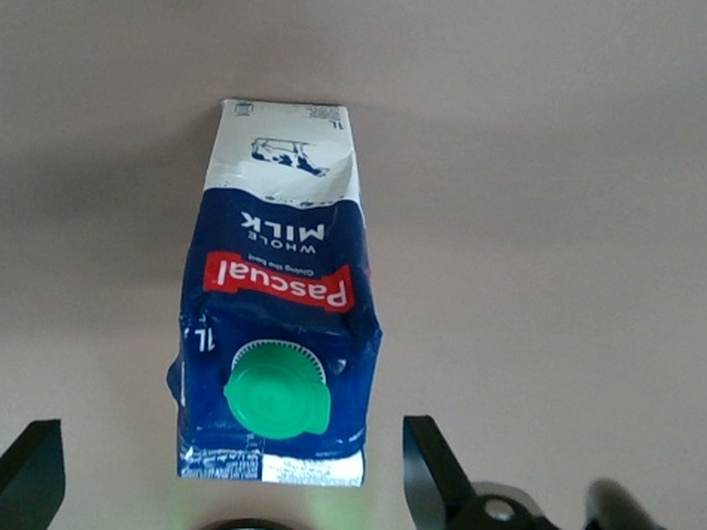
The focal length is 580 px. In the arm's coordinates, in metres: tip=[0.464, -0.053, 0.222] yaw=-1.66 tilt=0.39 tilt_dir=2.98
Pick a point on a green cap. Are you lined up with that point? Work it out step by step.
Green cap: pixel (276, 392)
Going straight down, the gripper lands at: (239, 359)
Gap right in the picture ≈ 0.012 m
Gap up in the picture ≈ -0.008 m
Picture right, in the arm's axes = (cos(yaw), sin(yaw)) = (cos(-1.66), sin(-1.66)) = (-0.089, -0.996)
Picture up, in the arm's axes = (-sin(yaw), cos(yaw)) = (0.996, -0.089)
Move = gap right · picture right + gap up · picture up = 0.012 · (-0.089, -0.996) + (-0.008) · (0.996, -0.089) = (-0.009, -0.011) m
Target = tip + move = (0.464, -0.053) + (-0.009, -0.011) = (0.455, -0.064) m
Length of the move = √((-0.009)² + (-0.011)²) = 0.014 m
Lined up (within 0.02 m)? 0.014 < 0.02, so yes
